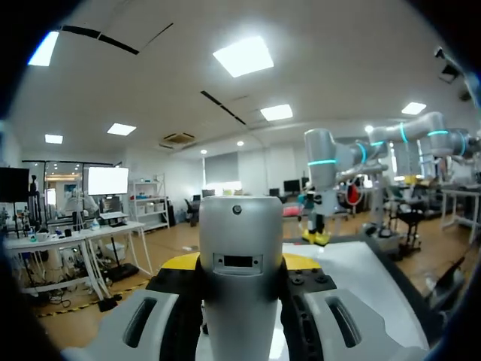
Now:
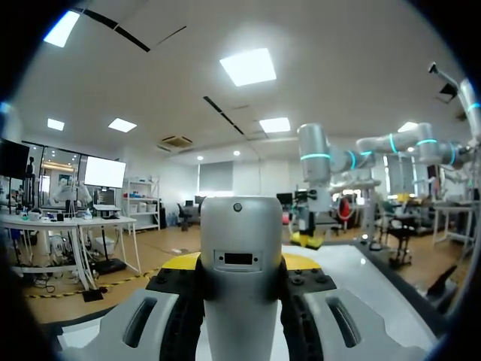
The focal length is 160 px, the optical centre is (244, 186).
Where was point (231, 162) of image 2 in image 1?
[235, 152]
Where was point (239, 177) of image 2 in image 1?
[244, 166]
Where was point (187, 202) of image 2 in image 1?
[194, 197]
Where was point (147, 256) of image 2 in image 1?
[158, 257]
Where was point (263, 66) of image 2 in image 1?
[259, 54]
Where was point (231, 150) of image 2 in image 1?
[234, 140]
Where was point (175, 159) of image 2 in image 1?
[179, 156]
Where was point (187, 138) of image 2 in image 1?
[188, 134]
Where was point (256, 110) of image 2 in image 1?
[256, 99]
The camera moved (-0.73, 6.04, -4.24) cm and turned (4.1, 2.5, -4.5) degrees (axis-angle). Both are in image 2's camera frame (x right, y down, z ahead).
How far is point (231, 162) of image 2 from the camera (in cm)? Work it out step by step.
Same point in image 1: (235, 152)
Lens distortion: small
Without the rotation = (235, 152) rotated by (-4.1, -2.5, 4.5) degrees = (230, 163)
Parallax in x = 230 − 231 = -1 px, too small to triangulate
Depth by eye ≈ 558.1 cm
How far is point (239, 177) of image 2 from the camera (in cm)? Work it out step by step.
Same point in image 1: (244, 166)
Lens distortion: small
Without the rotation = (244, 166) rotated by (-4.1, -2.5, 4.5) degrees = (238, 177)
Parallax in x = 238 − 239 = -1 px, too small to triangulate
Depth by eye ≈ 544.2 cm
